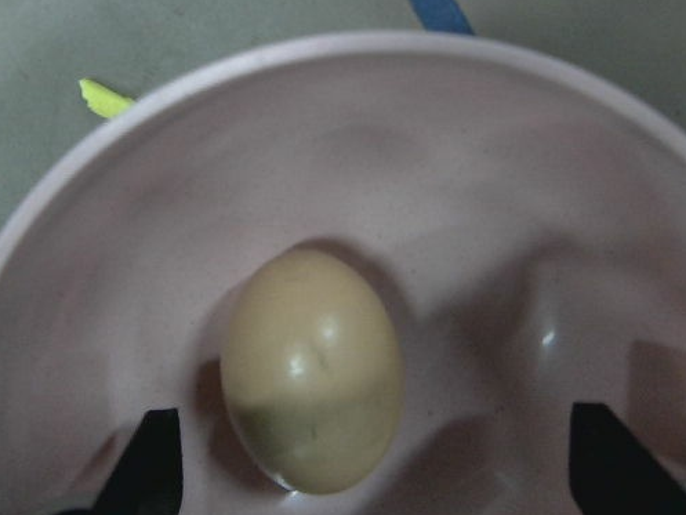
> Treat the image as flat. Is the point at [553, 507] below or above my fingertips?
Below
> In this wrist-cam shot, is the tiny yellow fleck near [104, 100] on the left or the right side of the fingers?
Left
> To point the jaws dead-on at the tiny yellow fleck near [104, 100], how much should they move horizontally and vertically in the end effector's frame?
0.068 meters left, then 0.081 meters up
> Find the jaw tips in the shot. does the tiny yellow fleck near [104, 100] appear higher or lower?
Higher
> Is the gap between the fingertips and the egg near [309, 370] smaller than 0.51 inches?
No
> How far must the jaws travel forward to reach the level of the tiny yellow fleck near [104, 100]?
About 0.013 meters
